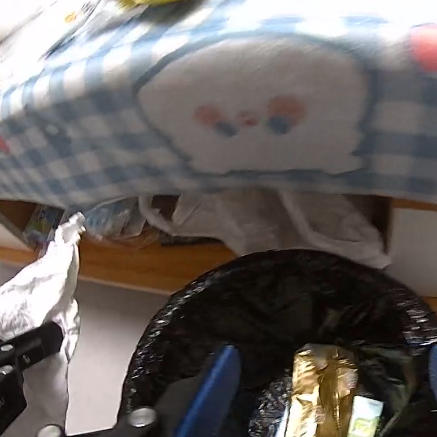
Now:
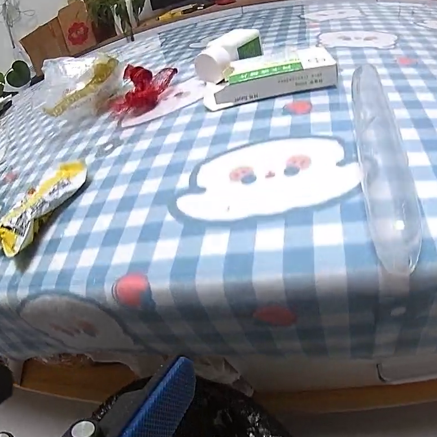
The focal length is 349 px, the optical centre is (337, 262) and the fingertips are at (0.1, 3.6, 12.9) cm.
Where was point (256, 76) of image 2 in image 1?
out of view
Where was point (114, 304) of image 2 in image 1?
[398, 60]
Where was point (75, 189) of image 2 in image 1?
out of view
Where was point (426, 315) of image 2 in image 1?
out of view
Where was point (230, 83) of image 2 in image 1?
out of view
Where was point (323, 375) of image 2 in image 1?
out of view
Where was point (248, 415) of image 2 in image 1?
[409, 308]
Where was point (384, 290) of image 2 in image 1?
out of view
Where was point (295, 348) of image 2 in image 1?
out of view
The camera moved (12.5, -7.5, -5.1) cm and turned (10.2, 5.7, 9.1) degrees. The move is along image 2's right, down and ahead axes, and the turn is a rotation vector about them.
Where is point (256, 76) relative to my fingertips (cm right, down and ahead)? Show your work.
Same point in image 1: out of view, so can't triangulate
Estimated depth ≈ 25.5 cm
Right of the camera ≈ -6.8 cm
Down from the camera ≈ -15.4 cm
Offset = (right, down, depth) - fingertips = (-6.8, -15.4, 25.5) - (0.1, 3.6, 12.9) = (-6.9, -19.0, 12.6) cm
Would closing now pinch that exact spot? no
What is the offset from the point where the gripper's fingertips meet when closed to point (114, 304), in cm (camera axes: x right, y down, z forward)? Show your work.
Same point in image 1: (398, 60)
Lens distortion: too large to triangulate
Estimated depth ≈ 16.5 cm
Right of the camera ≈ -12.5 cm
Down from the camera ≈ 2.4 cm
Offset = (right, down, depth) - fingertips = (-12.5, 2.4, 16.5) - (0.1, 3.6, 12.9) = (-12.6, -1.2, 3.6) cm
Would closing now pinch that exact spot? no
